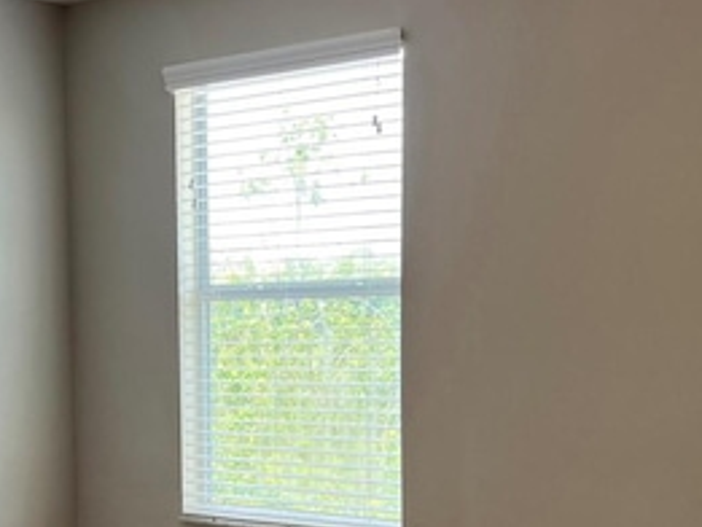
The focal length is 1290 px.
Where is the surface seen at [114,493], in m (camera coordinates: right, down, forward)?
(-0.81, 0.79, 4.32)

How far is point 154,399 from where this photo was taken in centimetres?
424

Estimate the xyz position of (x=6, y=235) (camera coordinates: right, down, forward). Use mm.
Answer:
(-1145, -98, 4240)

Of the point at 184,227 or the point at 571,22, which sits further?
the point at 184,227

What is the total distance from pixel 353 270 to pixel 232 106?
70 cm

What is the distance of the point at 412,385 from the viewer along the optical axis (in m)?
3.70

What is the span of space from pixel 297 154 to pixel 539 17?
2.75 feet

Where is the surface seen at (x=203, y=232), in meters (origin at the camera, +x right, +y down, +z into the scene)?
(-0.48, -0.10, 4.20)

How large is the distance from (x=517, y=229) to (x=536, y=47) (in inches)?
18.7

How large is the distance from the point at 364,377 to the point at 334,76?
0.89 metres

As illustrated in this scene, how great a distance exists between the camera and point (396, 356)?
3766mm

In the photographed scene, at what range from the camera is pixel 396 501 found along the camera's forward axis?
3.75 metres

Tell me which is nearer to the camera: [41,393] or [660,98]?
[660,98]

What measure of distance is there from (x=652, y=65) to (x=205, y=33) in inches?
57.2

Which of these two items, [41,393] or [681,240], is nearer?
[681,240]

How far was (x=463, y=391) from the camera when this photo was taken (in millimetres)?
3612

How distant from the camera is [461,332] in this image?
143 inches

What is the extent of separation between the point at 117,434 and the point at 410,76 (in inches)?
61.7

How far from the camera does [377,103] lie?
3.82m

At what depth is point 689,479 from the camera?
10.7 ft

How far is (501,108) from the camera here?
11.8 feet
